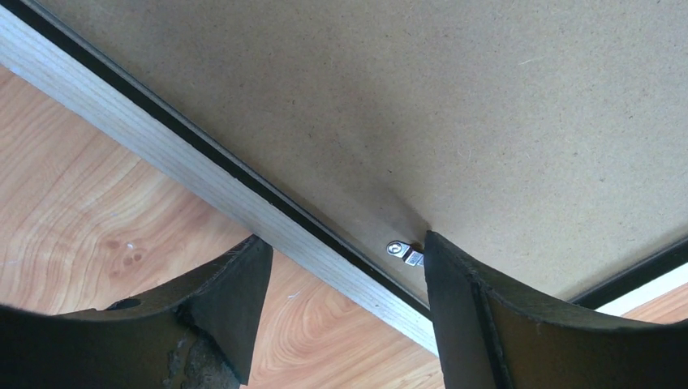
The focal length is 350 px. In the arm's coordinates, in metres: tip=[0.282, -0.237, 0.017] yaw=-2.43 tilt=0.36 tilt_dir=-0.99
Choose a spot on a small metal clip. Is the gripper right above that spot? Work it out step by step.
Small metal clip: at (400, 249)
Spot straight below the gripper: (347, 238)
Error right in the image ≈ 0.023 m
Error up in the image ≈ -0.005 m
Image right, in the arm's axes = (cos(yaw), sin(yaw)) = (cos(-2.43), sin(-2.43)) = (-0.757, -0.653)
Image up, in the arm's axes = (-sin(yaw), cos(yaw)) = (0.653, -0.757)
Move = error right × image right + error up × image up = 0.023 × (-0.757, -0.653) + (-0.005) × (0.653, -0.757) = (-0.021, -0.011) m
Goal = tip + move = (0.282, -0.237) + (-0.021, -0.011) = (0.261, -0.248) m
Distance to move = √((-0.021)² + (-0.011)²) = 0.024 m
Lined up (within 0.02 m)? 0.024 ≥ 0.02, so no
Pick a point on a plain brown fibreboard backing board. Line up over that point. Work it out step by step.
Plain brown fibreboard backing board: at (476, 119)
Spot straight below the gripper: (347, 238)
Error right in the image ≈ 0.044 m
Error up in the image ≈ 0.053 m
Image right, in the arm's axes = (cos(yaw), sin(yaw)) = (cos(-2.43), sin(-2.43)) = (-0.757, -0.653)
Image up, in the arm's axes = (-sin(yaw), cos(yaw)) = (0.653, -0.757)
Move = error right × image right + error up × image up = 0.044 × (-0.757, -0.653) + 0.053 × (0.653, -0.757) = (0.001, -0.069) m
Goal = tip + move = (0.282, -0.237) + (0.001, -0.069) = (0.283, -0.306) m
Distance to move = √(0.001² + (-0.069)²) = 0.069 m
Already lined up (within 0.02 m)? 0.069 ≥ 0.02, so no
